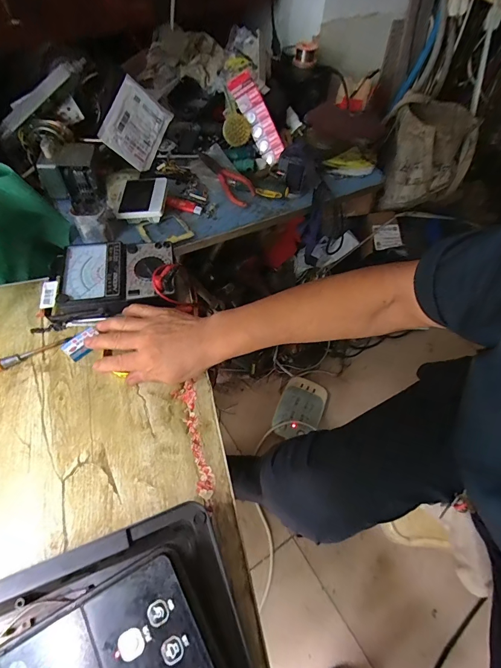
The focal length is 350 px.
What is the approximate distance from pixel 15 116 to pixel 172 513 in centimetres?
75.5

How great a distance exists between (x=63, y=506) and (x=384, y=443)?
39.5 centimetres

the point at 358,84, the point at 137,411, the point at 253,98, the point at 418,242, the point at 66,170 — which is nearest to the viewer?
the point at 137,411

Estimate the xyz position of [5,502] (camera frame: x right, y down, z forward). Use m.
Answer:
(-0.282, 0.193, 0.400)

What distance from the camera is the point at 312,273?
105.0cm

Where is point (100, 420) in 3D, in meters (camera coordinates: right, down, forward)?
(-0.193, 0.111, 0.448)

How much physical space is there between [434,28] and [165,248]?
3.586 ft

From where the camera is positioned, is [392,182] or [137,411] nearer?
[137,411]

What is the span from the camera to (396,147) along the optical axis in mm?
885

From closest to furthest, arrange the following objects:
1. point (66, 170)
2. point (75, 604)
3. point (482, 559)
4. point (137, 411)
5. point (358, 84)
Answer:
point (75, 604) → point (137, 411) → point (482, 559) → point (66, 170) → point (358, 84)

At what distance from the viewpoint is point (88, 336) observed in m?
0.488

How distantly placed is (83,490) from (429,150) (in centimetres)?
105.8

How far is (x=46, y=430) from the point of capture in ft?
1.450

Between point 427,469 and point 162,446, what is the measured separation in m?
0.329

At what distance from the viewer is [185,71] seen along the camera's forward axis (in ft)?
2.563

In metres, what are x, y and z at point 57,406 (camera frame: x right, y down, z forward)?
(-0.254, 0.095, 0.459)

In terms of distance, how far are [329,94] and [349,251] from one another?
393mm

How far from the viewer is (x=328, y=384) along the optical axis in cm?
100.1

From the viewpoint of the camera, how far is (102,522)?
39.1 cm

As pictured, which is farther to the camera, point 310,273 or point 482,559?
point 310,273

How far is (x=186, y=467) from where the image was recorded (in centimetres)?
42.6

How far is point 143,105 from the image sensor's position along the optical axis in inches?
27.87
